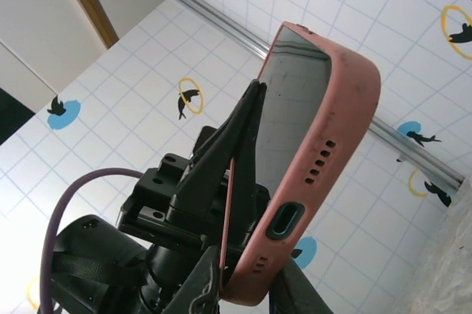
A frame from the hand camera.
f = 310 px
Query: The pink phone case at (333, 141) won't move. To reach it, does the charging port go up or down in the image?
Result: up
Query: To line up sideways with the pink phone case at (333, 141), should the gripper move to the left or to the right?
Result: right
